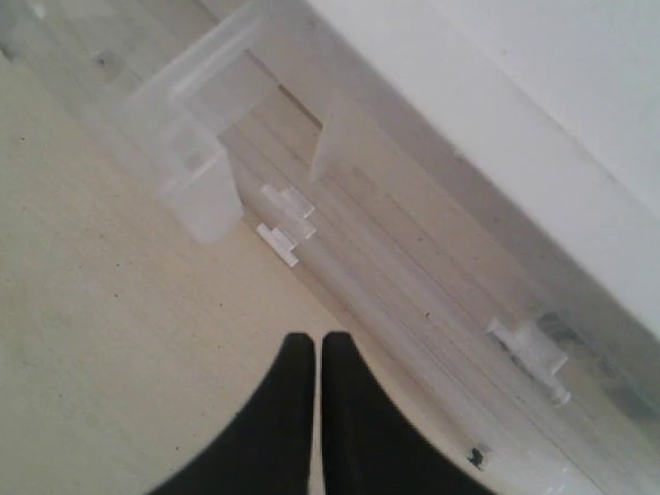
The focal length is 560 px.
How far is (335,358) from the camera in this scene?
103 mm

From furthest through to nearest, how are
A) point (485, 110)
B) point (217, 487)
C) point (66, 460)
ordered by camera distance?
1. point (66, 460)
2. point (485, 110)
3. point (217, 487)

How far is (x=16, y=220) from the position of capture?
32.5 cm

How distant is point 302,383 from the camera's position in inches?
3.69

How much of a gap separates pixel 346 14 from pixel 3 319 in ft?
0.932

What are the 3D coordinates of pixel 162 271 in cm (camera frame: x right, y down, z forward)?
(-9.8, 1.4, 32.7)

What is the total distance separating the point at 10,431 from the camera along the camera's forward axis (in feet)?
0.989

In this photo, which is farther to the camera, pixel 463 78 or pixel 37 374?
pixel 37 374

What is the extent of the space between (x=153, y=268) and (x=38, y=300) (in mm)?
64

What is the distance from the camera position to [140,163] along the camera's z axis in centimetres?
34.1

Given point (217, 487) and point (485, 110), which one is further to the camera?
point (485, 110)

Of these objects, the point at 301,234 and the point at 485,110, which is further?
the point at 301,234

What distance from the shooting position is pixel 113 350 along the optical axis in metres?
0.315

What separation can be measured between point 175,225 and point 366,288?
0.120 metres

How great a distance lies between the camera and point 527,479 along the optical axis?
1.059 feet

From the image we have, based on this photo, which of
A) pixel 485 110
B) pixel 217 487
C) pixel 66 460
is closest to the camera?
pixel 217 487

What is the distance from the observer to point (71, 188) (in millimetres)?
332

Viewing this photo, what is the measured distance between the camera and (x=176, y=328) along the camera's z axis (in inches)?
12.65

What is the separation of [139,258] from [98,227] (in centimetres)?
3.0

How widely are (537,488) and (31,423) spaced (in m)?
0.280

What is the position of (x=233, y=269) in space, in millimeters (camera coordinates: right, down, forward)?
(-57, 13, 331)

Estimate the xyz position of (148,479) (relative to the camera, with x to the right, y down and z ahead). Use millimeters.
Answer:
(-96, 123, 303)

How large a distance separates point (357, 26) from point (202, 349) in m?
0.243
